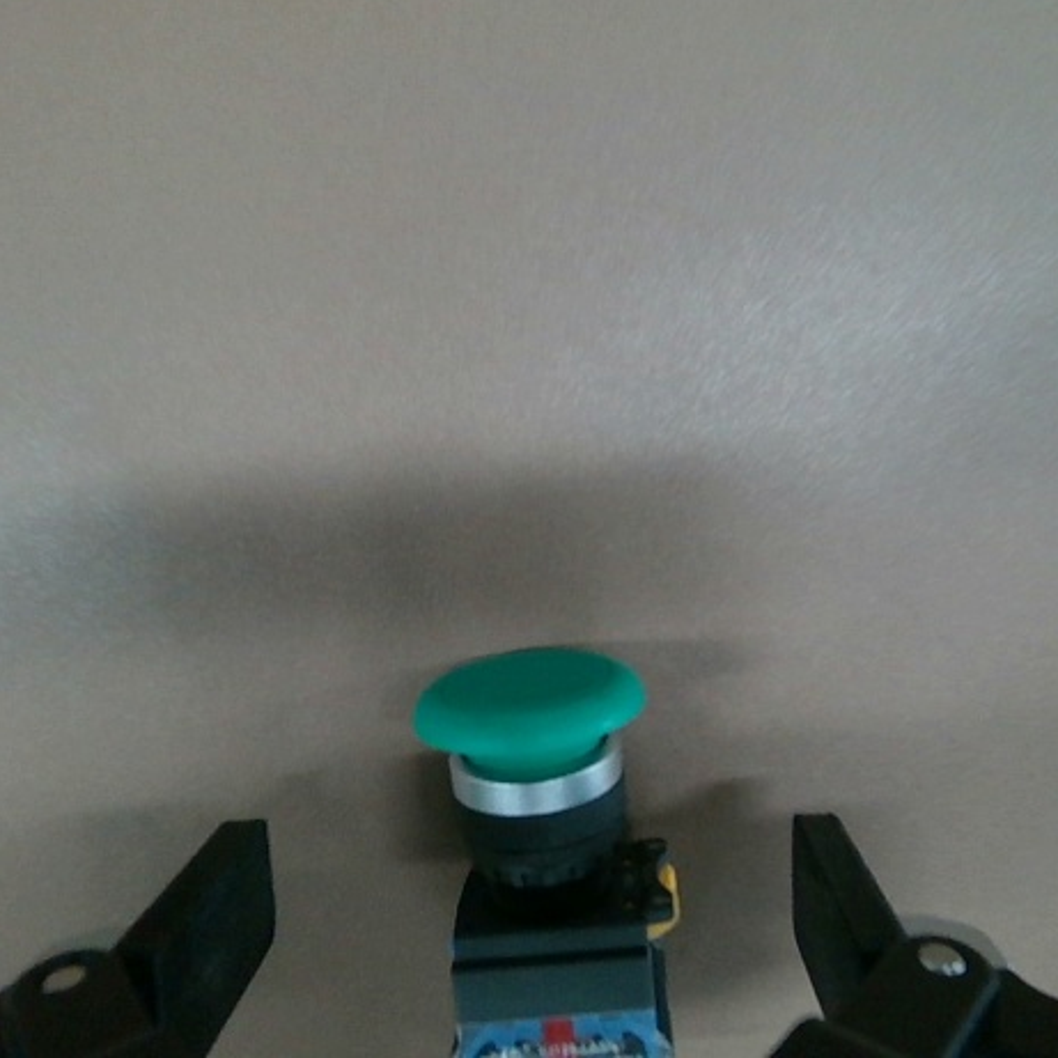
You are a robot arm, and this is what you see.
Determine the length of the green cap at x=526, y=714. Reply in plain English.
The longest measurement of the green cap at x=526, y=714 is around 1.5 in.
Find the distance between the green cap at x=526, y=714 and the camera. Reply in plain English.
Relative to the camera, the green cap at x=526, y=714 sits at a depth of 5.7 in.
